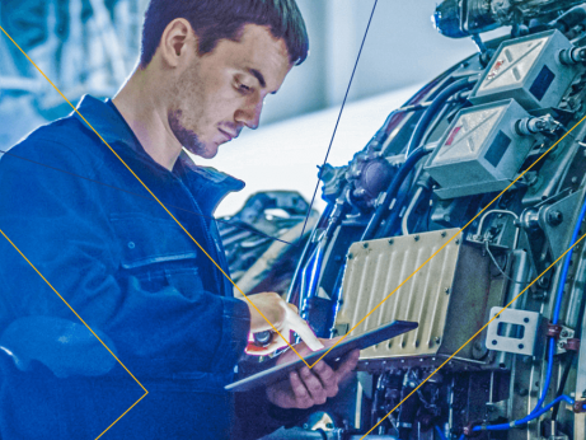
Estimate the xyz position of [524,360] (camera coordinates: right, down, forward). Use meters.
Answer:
(0.79, 0.48, 3.26)

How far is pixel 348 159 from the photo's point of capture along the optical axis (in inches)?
154

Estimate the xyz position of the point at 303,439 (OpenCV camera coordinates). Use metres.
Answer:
(0.04, 0.78, 3.47)

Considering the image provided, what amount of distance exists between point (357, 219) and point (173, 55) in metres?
1.29

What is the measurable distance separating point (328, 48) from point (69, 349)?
4.33 feet

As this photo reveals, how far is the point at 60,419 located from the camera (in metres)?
2.74

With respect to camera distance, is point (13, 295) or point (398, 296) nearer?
point (13, 295)

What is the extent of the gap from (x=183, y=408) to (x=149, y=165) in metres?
0.73

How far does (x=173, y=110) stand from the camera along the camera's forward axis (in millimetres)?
2948

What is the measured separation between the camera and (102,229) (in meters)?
2.76

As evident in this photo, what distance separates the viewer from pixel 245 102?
304 centimetres

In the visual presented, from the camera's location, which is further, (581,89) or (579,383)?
(581,89)

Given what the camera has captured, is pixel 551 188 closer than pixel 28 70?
No

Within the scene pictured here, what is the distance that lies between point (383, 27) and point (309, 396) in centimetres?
139

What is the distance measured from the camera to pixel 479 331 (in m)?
3.33

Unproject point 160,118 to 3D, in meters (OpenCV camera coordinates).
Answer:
(-0.39, -0.30, 2.94)

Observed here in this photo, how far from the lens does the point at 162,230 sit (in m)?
2.88

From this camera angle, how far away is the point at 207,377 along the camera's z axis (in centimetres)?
297

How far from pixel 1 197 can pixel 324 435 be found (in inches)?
57.7

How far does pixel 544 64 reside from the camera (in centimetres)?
361

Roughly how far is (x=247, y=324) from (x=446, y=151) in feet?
3.48
